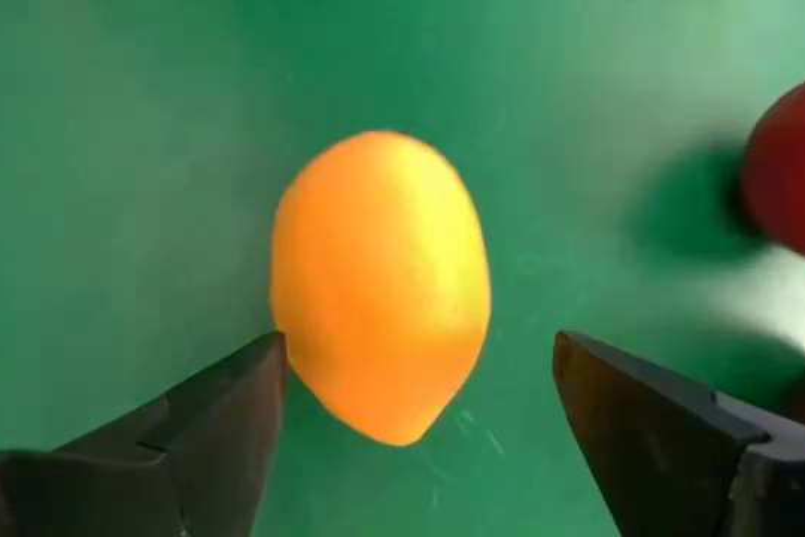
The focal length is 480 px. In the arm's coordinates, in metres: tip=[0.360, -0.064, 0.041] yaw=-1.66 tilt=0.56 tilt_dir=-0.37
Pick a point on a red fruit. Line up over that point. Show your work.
Red fruit: at (796, 172)
Going straight down, the gripper lands at: (427, 350)
Gap right in the image ≈ 0.127 m
Gap up in the image ≈ 0.057 m
Image right, in the arm's axes = (cos(yaw), sin(yaw)) = (cos(-1.66), sin(-1.66)) = (-0.089, -0.996)
Image up, in the arm's axes = (-sin(yaw), cos(yaw)) = (0.996, -0.089)
Move = gap right * image right + gap up * image up = 0.127 * (-0.089, -0.996) + 0.057 * (0.996, -0.089) = (0.045, -0.132) m
New position = tip + move = (0.360, -0.064) + (0.045, -0.132) = (0.405, -0.196) m
Length of the move = sqrt(0.045^2 + (-0.132)^2) = 0.139 m
Lined up before moving (within 0.02 m)? 0.139 >= 0.02, so no
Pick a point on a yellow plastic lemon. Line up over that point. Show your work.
Yellow plastic lemon: at (379, 255)
Going straight down, the gripper lands at: (427, 350)
Gap right in the image ≈ -0.012 m
Gap up in the image ≈ 0.022 m
Image right, in the arm's axes = (cos(yaw), sin(yaw)) = (cos(-1.66), sin(-1.66)) = (-0.089, -0.996)
Image up, in the arm's axes = (-sin(yaw), cos(yaw)) = (0.996, -0.089)
Move = gap right * image right + gap up * image up = -0.012 * (-0.089, -0.996) + 0.022 * (0.996, -0.089) = (0.023, 0.010) m
New position = tip + move = (0.360, -0.064) + (0.023, 0.010) = (0.383, -0.054) m
Length of the move = sqrt(0.023^2 + 0.010^2) = 0.025 m
Lined up before moving (within 0.02 m)? 0.025 >= 0.02, so no
